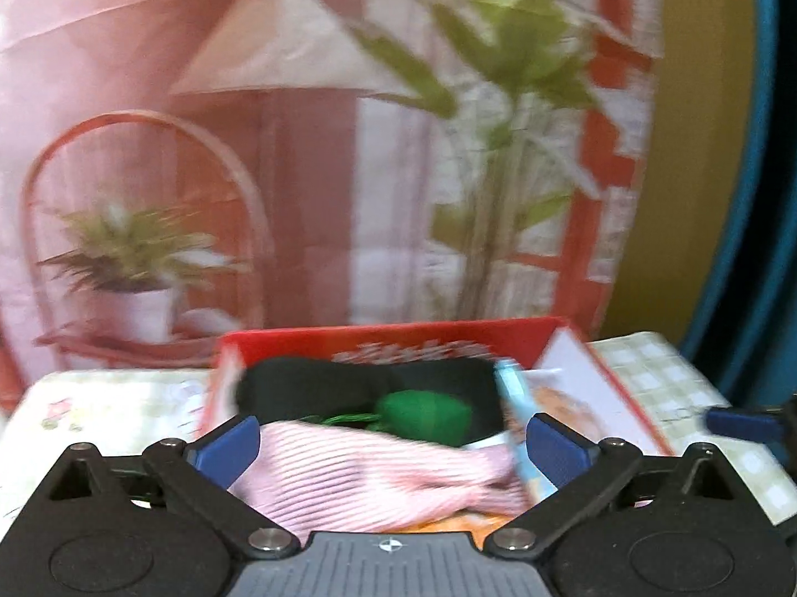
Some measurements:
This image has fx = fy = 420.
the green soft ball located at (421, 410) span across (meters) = 0.029
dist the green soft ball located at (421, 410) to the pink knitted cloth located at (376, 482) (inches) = 1.9
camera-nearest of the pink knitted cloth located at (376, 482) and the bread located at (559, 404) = pink knitted cloth
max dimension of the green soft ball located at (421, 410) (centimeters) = 6.0
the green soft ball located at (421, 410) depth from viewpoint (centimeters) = 23.0
